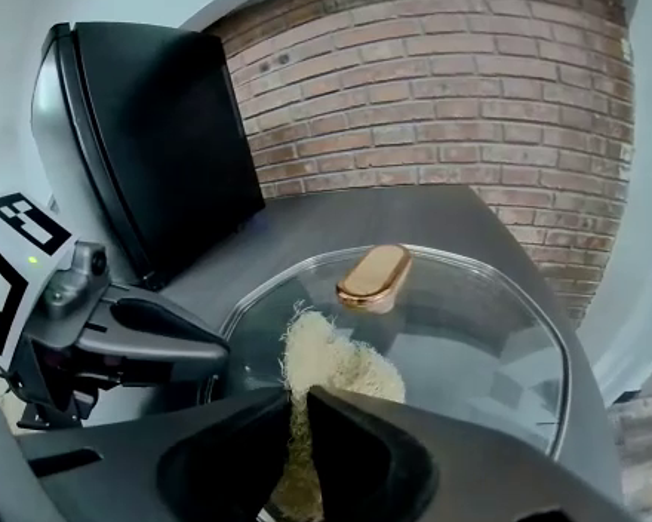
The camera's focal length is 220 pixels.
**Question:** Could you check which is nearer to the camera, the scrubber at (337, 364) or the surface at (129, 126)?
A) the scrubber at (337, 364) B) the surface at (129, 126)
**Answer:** A)

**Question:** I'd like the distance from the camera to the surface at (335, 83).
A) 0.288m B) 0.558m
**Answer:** B)

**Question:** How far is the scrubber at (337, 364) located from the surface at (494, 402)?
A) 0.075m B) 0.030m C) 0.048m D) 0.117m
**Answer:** D)

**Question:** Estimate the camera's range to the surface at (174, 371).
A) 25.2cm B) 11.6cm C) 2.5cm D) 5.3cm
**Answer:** B)

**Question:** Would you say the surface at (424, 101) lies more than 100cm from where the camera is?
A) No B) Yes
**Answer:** A)

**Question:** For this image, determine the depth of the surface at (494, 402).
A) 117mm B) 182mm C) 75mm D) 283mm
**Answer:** A)

